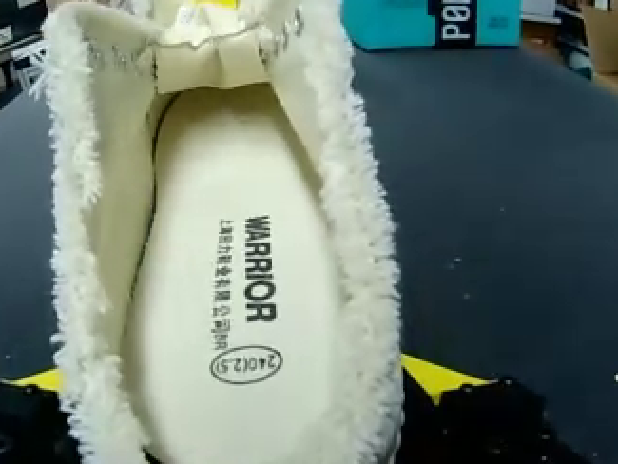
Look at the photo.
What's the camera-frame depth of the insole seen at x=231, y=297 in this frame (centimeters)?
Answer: Somewhere near 10.7 cm.
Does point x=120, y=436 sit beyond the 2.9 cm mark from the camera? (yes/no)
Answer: Yes.
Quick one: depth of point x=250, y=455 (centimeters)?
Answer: Its depth is about 7.2 cm.
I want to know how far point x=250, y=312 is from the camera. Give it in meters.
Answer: I'd say 0.103 m.
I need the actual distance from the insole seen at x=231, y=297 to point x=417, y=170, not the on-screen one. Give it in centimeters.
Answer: Close to 13.6 cm.
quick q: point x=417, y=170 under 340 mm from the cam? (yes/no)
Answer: Yes.
